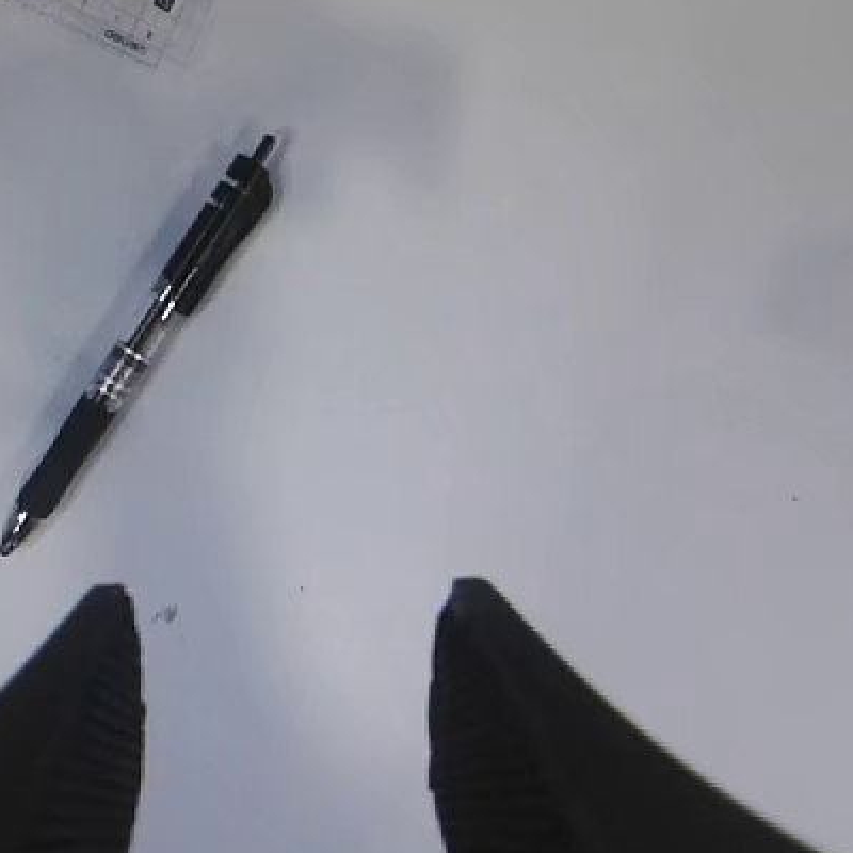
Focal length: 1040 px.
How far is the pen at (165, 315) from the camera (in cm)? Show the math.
Physical size: about 14.4 cm
Edge pixels: (14, 549), (277, 143)
Size in pixels = sqrt((277 - 14)^2 + (549 - 143)^2) = 484 px
Distance from the camera = focal length * physical size / size in pixels = 1040 * 14.4 / 484 = 30.9 cm
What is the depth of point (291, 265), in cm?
31.5
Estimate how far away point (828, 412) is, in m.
0.32
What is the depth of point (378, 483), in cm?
32.1
